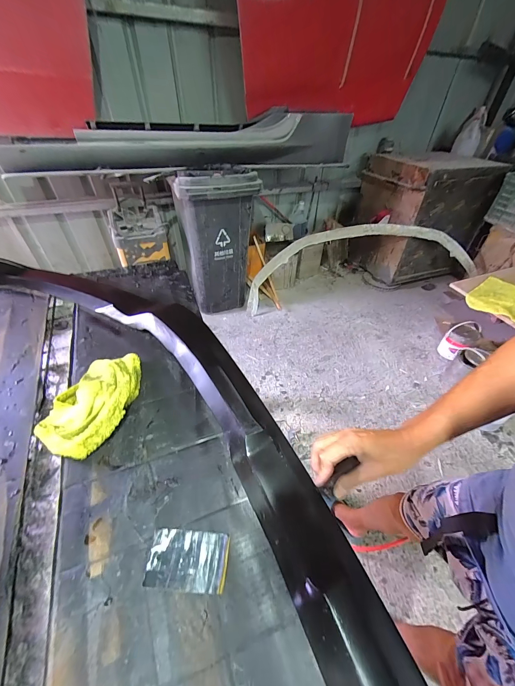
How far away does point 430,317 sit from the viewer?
210.1 cm

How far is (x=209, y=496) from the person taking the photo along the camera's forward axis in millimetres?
471

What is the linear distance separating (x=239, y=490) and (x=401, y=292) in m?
2.33

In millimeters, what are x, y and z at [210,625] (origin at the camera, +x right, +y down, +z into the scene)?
(-61, 370, 367)

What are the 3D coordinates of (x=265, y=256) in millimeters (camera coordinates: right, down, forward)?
(62, -682, 2217)

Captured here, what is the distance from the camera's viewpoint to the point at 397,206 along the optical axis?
1.98 metres

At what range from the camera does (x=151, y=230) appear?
174.9 centimetres

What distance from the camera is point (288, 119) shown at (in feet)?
5.01

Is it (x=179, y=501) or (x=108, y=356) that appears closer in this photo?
(x=179, y=501)

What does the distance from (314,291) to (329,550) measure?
2101 millimetres

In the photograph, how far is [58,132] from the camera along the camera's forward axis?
1607 millimetres

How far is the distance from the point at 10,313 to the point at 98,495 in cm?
58.7

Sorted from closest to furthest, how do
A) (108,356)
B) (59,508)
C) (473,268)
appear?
(59,508)
(108,356)
(473,268)

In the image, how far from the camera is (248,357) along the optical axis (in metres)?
1.77

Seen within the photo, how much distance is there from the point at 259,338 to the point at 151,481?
1.45 meters

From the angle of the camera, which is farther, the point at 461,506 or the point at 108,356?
the point at 108,356

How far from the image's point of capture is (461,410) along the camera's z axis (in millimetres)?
355

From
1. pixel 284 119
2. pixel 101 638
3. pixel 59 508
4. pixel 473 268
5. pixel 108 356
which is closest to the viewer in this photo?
pixel 101 638

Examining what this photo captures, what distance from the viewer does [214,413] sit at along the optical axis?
0.54 meters

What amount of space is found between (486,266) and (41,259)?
327.9cm

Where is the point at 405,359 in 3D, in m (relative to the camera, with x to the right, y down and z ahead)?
(0.935, 0.106, 1.770)

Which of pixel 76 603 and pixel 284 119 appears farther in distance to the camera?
pixel 284 119

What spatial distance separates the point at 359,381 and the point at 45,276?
60.32 inches
